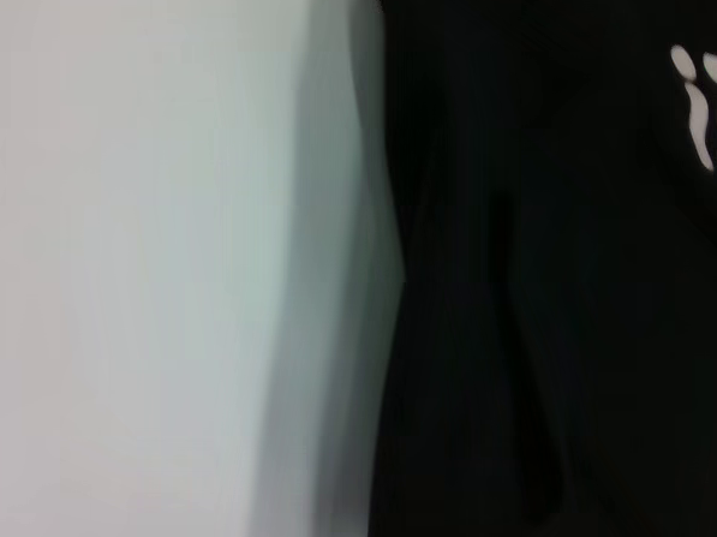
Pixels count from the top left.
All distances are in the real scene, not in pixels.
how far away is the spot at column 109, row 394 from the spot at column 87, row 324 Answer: It's about 1.5 cm.
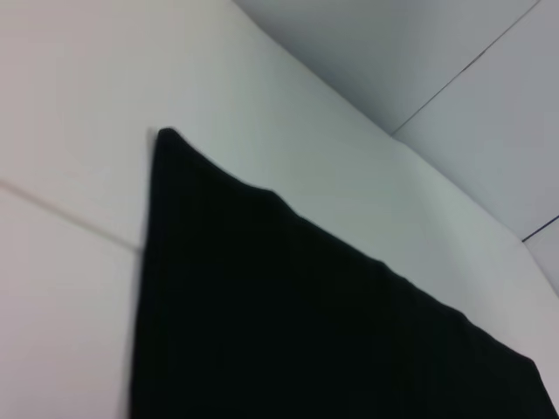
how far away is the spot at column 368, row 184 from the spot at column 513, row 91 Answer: It's about 40.9 cm.
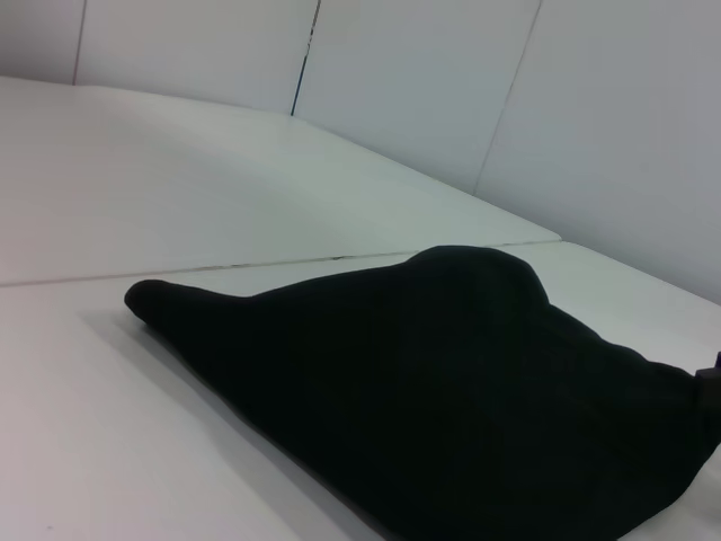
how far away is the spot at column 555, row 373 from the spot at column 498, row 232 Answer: It's about 41.6 cm.
